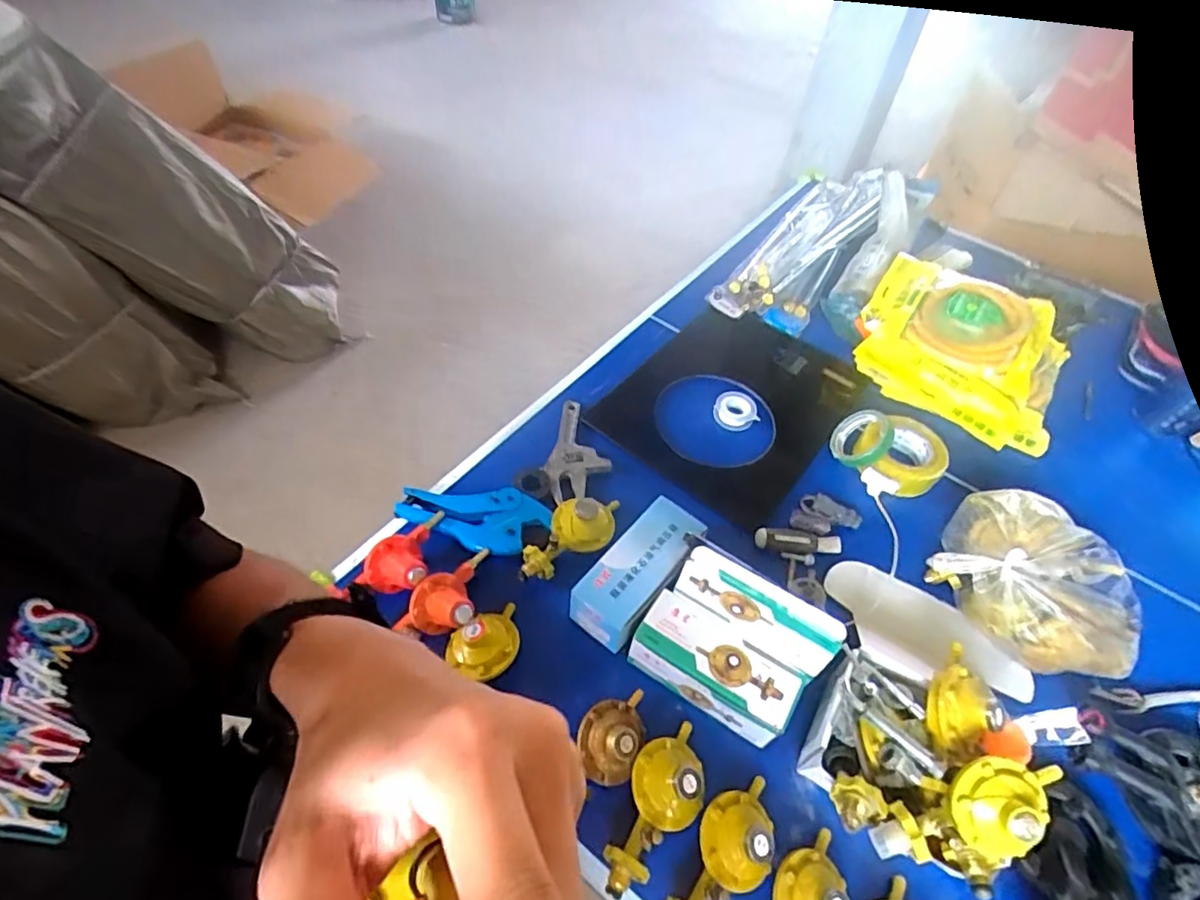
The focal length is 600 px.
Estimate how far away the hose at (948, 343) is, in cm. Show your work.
Edges: (859, 317), (1056, 382)
True size across the view: about 35.5 cm
Size in pixels = sqrt((1056 - 859)^2 + (382 - 317)^2) = 207 px
Depth = focal length * true size / size in pixels = 600 * 35.5 / 207 = 102.9 cm
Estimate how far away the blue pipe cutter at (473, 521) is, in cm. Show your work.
Edges: (394, 513), (552, 515)
True size across the view: about 21.4 cm
Size in pixels = sqrt((552 - 394)^2 + (515 - 513)^2) = 158 px
Depth = focal length * true size / size in pixels = 600 * 21.4 / 158 = 81.3 cm
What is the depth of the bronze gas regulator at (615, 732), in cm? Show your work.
Edges: (611, 698), (611, 787)
True size across the view: about 9.6 cm
Size in pixels = 787 - 698 = 89 px
Depth = focal length * true size / size in pixels = 600 * 9.6 / 89 = 64.7 cm
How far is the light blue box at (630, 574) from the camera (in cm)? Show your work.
Edges: (678, 505), (586, 633)
True size across the view: about 19.8 cm
Size in pixels = sqrt((678 - 586)^2 + (633 - 505)^2) = 158 px
Depth = focal length * true size / size in pixels = 600 * 19.8 / 158 = 75.2 cm
